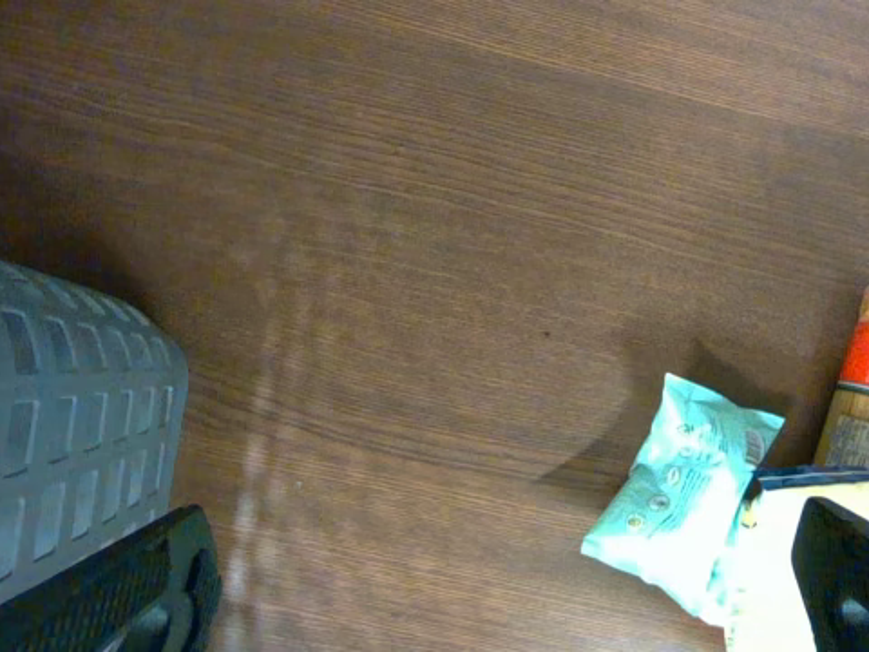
How far is the teal packet @ (661, 535) beyond where the jaws currently end, along the gripper axis in inches? Just the number.
Answer: 7.0
How far is the grey slotted basket @ (58, 373) beyond where the jaws currently end, along the gripper axis in inches? Just the number.
Answer: 4.9
Need to align with the teal packet @ (661, 535): what's my horizontal and vertical correction in inches? Just the number. Count left and up as positive.
Answer: (-3.5, -7.2)
distance left right from fingers to the grey slotted basket @ (58, 373) in inches? Just the number. Count left as positive.
Answer: 6.9
